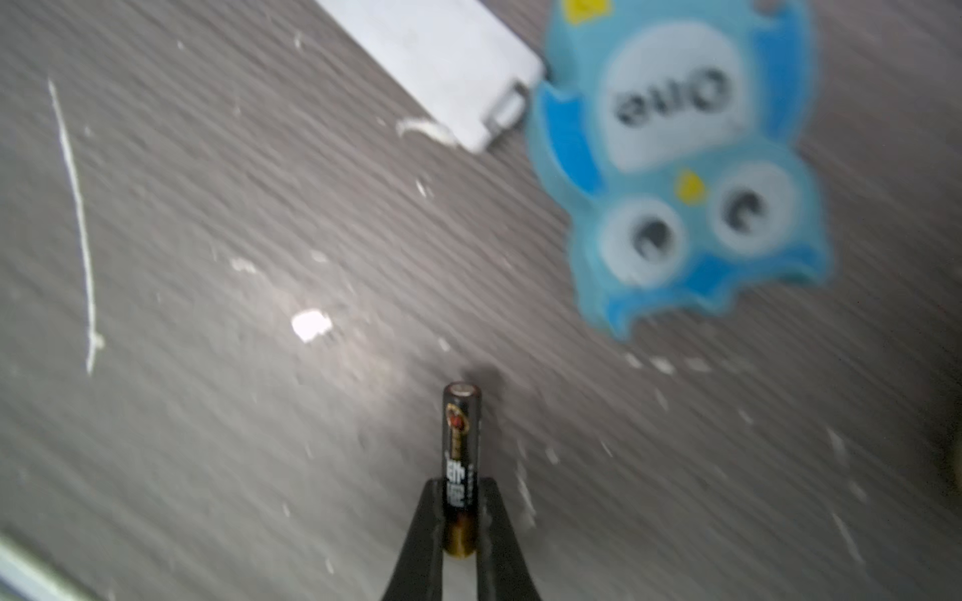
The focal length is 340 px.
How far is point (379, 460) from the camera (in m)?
0.100
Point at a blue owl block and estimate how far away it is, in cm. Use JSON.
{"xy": [669, 109], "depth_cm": 6.9}
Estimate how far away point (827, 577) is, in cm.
9.5
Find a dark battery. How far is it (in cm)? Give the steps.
Pixel: (462, 395)
Edge pixels: (460, 557), (462, 382)
Size in pixels = √((462 - 460)² + (557 - 382)²) = 175 px
Actual size ≈ 4.2 cm
Depth = focal length · actual size / size in pixels = 340 · 4.2 / 175 = 8.2 cm
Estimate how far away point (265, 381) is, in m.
0.100
